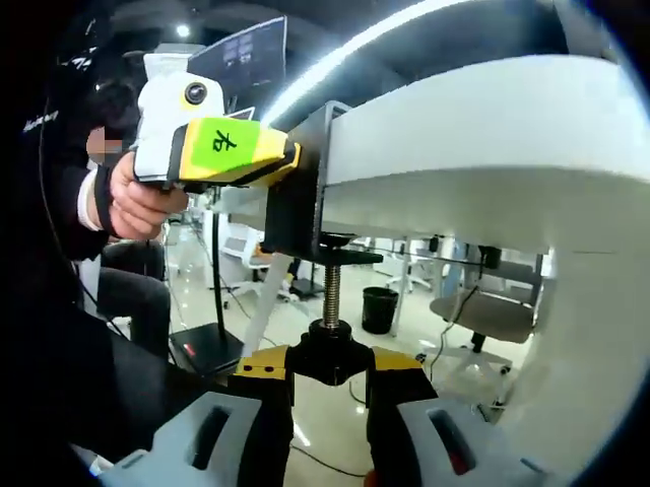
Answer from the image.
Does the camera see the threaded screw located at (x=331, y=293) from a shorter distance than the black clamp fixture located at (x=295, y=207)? Nope.
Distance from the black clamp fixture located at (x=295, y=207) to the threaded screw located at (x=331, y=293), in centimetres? Around 4.4 centimetres.
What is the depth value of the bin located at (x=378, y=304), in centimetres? Around 139.1 centimetres.
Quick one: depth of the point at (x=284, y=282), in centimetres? Around 192.3 centimetres.
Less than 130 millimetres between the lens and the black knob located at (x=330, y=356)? Yep.
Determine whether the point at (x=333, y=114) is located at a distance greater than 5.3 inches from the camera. Nope.
